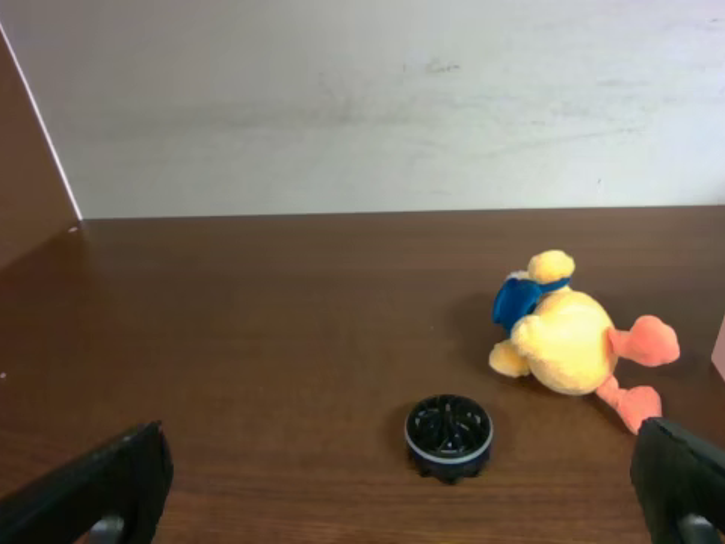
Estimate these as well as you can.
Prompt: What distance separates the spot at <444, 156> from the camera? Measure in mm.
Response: 584 millimetres

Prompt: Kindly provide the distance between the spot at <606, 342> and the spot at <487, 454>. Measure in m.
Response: 0.105 metres

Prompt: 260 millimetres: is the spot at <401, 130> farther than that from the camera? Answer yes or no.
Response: yes

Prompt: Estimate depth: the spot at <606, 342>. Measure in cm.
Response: 29.9 centimetres

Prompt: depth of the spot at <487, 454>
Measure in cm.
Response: 27.6 centimetres

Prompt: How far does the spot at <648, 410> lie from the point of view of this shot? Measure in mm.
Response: 285 millimetres

